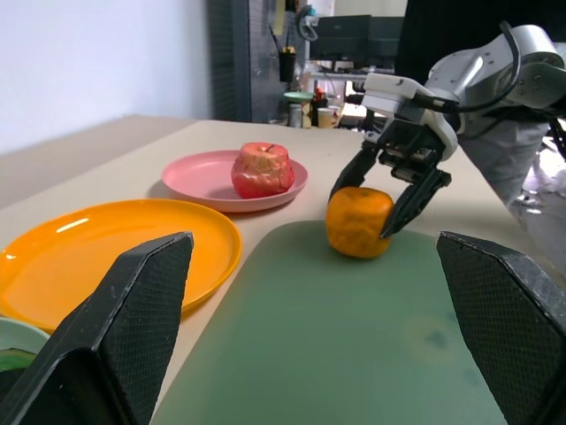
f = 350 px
- nearer item, pixel (424,355) vs pixel (191,88): pixel (424,355)
- camera range to pixel (201,290): 27.3 cm
- range to pixel (473,176): 53.7 cm
- d(pixel (191,88), pixel (201,290)): 97.2 cm
- viewer distance to pixel (126,238): 34.5 cm
- pixel (124,341) depth (from camera): 6.2 cm
- pixel (521,322) distance from lens: 6.7 cm
